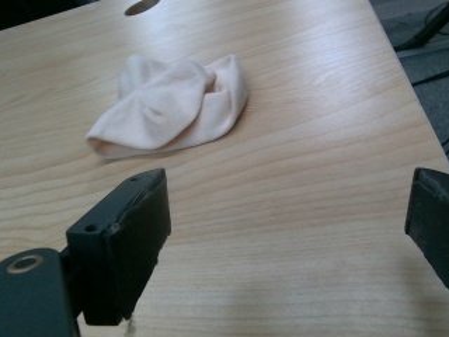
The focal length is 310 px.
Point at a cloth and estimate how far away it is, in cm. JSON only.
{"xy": [177, 108], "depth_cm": 18.8}
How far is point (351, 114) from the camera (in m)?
0.166
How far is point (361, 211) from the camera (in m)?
0.128
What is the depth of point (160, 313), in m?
0.122
